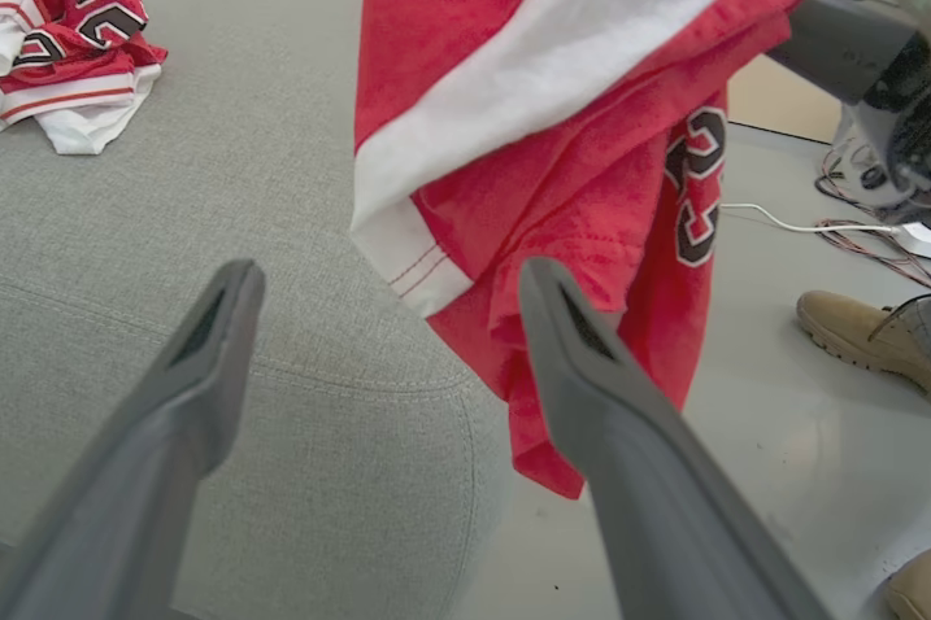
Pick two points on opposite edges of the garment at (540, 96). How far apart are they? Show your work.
True span: about 10.1 cm
Opposite edges: (361, 32), (721, 161)
Span in the image = sqrt((721 - 361)^2 + (161 - 32)^2) = 382 px
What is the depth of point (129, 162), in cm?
40.6
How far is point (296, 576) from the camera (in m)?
0.354
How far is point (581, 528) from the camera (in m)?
0.621
